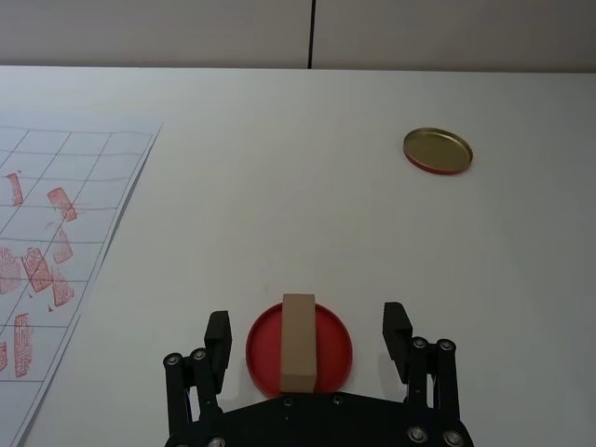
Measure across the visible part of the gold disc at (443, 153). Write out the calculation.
Physical span ≈ 6.6 cm
Edges: (403, 143), (471, 160)
Span in pixels = √((471 - 403)² + (160 - 143)²) = 70 px
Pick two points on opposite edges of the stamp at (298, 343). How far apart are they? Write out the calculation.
Physical span ≈ 1.8 cm
Edges: (281, 343), (316, 343)
Span in pixels = 316 - 281 = 35 px
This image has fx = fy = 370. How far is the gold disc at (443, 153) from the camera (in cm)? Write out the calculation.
Distance = focal length × physical span / span in pixels = 370 × 6.6 / 70 = 34.9 cm
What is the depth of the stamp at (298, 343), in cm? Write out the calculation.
Distance = focal length × physical span / span in pixels = 370 × 1.8 / 35 = 19.0 cm
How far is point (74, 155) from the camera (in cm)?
32.9
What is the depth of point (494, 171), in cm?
34.7
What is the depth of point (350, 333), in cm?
23.8
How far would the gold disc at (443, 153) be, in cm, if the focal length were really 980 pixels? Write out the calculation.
Distance = focal length × physical span / span in pixels = 980 × 6.6 / 70 = 92.4 cm
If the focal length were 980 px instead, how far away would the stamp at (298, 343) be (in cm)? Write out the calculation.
Distance = focal length × physical span / span in pixels = 980 × 1.8 / 35 = 50.4 cm
